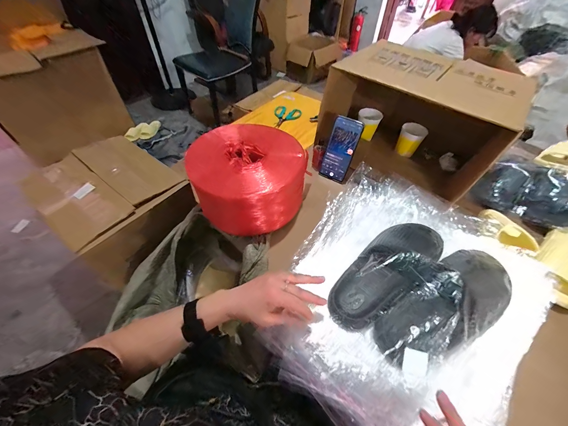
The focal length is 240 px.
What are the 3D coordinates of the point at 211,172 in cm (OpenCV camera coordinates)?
(-15.7, -8.8, 52.9)

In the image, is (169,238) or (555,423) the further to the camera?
(169,238)

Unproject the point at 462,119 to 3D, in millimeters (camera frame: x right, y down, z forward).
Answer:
(504, -263, 689)

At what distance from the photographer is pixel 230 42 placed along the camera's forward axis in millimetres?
1869

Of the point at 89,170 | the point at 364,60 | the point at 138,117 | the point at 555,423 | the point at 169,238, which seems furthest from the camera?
the point at 138,117

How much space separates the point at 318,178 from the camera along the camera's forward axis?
710mm

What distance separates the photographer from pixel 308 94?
1651 millimetres

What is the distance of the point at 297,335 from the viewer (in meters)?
0.412

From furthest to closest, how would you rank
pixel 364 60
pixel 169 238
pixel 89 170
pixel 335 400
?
pixel 89 170 → pixel 169 238 → pixel 364 60 → pixel 335 400

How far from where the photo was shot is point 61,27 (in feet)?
3.276

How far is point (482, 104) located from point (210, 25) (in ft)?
8.450

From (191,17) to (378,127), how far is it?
2.183 metres

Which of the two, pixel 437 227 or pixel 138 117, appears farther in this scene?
pixel 138 117

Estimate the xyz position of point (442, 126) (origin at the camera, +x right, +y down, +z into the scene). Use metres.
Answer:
(0.469, -0.258, 0.724)

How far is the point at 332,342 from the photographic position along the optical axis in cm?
39.6

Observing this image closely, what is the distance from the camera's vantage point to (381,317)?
0.398 m

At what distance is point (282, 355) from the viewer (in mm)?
400

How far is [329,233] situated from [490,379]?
33.8cm

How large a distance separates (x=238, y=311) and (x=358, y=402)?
222 millimetres

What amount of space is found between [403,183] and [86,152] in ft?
3.174

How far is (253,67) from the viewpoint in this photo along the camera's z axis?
79.13 inches

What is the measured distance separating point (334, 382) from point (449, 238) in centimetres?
36.7

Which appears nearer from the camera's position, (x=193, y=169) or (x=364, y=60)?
(x=193, y=169)
